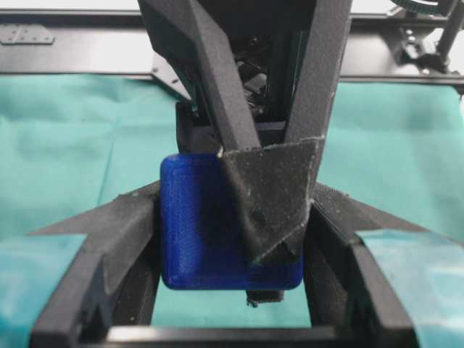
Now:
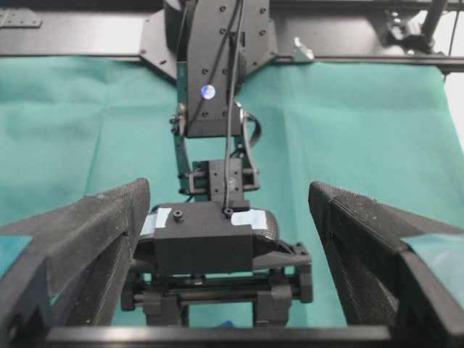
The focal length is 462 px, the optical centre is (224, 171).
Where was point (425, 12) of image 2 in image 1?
[440, 30]
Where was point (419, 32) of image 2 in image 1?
[434, 51]
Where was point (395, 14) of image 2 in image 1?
[409, 31]
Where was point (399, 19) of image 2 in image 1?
[413, 37]
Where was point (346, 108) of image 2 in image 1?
[360, 129]
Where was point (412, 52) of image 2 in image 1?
[427, 71]
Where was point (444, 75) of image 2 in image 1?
[460, 96]
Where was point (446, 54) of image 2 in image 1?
[462, 74]
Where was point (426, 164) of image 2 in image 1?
[442, 187]
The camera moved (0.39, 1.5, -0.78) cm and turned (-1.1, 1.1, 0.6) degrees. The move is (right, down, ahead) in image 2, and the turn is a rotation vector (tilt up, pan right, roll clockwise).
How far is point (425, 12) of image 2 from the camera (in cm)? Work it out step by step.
Same point in image 1: (440, 30)
Lens distortion: small
With the camera's turn undone = (440, 30) rotated by (1.1, -1.1, -0.6) degrees = (429, 19)
Parallax in y = 19 - 12 = 7 px, too small to triangulate
Depth by eye ≈ 79.1 cm
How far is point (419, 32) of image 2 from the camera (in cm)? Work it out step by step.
Same point in image 1: (434, 51)
Lens distortion: small
With the camera's turn undone = (434, 51) rotated by (1.1, -1.1, -0.6) degrees = (423, 40)
Parallax in y = 40 - 32 = 8 px, too small to triangulate
Depth by eye ≈ 73.2 cm
